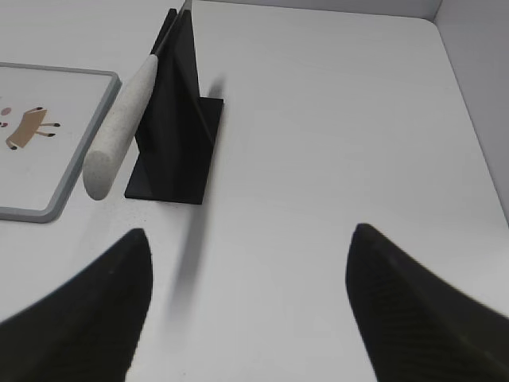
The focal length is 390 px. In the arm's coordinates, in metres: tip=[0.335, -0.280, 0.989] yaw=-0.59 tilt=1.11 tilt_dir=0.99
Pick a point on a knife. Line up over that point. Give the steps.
Knife: at (120, 128)
Where the gripper would land: below the picture
Offset right in the picture ≈ -0.082 m
Offset up in the picture ≈ 0.127 m
Picture right, in the arm's axes = (cos(yaw), sin(yaw)) = (cos(-0.59), sin(-0.59)) = (0.831, -0.556)
Picture up, in the arm's axes = (-sin(yaw), cos(yaw)) = (0.556, 0.831)
Move = offset right · picture right + offset up · picture up = -0.082 · (0.831, -0.556) + 0.127 · (0.556, 0.831) = (0.002, 0.151) m
Target = tip + move = (0.335, -0.280) + (0.002, 0.151) = (0.337, -0.129) m
Length of the move = √(0.002² + 0.151²) = 0.151 m
Lined up before moving (within 0.02 m)? 0.151 ≥ 0.02, so no
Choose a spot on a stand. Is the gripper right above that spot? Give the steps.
Stand: at (176, 119)
Where the gripper would land: below the picture
Offset right in the picture ≈ -0.069 m
Offset up in the picture ≈ 0.222 m
Picture right, in the arm's axes = (cos(yaw), sin(yaw)) = (cos(-0.59), sin(-0.59)) = (0.831, -0.556)
Picture up, in the arm's axes = (-sin(yaw), cos(yaw)) = (0.556, 0.831)
Move = offset right · picture right + offset up · picture up = -0.069 · (0.831, -0.556) + 0.222 · (0.556, 0.831) = (0.066, 0.223) m
Target = tip + move = (0.335, -0.280) + (0.066, 0.223) = (0.401, -0.057) m
Length of the move = √(0.066² + 0.223²) = 0.233 m
Lined up (within 0.02 m)? 0.233 ≥ 0.02, so no
